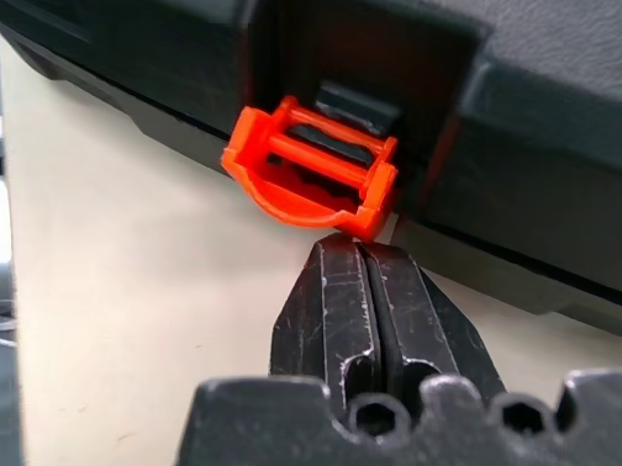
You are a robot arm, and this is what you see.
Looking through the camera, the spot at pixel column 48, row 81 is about 153 mm away.
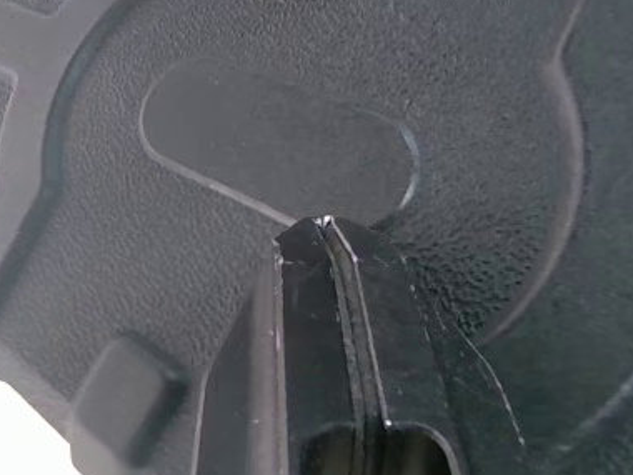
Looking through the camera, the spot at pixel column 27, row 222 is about 135 mm away.
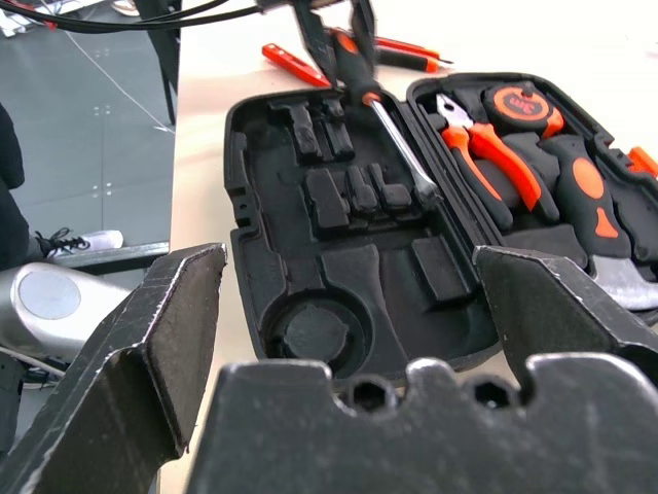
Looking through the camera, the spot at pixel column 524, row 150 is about 299 mm away.
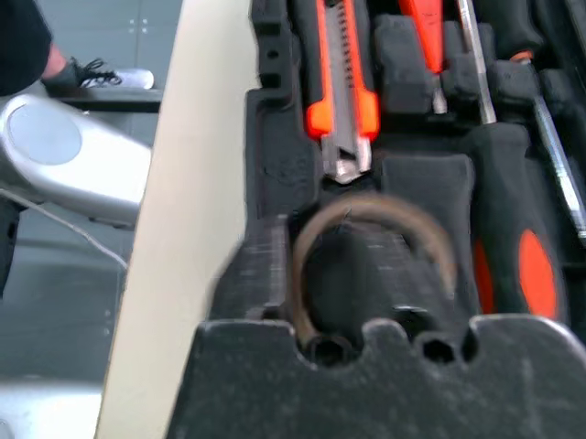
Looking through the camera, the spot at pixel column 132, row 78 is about 1010 mm away.
